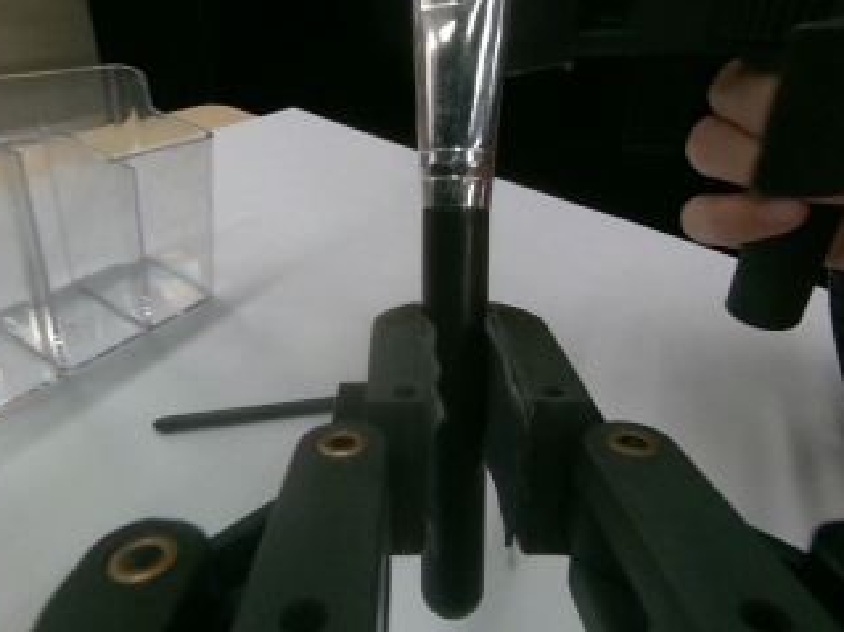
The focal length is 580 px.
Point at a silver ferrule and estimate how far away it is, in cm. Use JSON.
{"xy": [459, 25], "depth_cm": 8.0}
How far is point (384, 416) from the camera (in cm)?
7.0
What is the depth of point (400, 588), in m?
0.186
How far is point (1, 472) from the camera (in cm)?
19.4
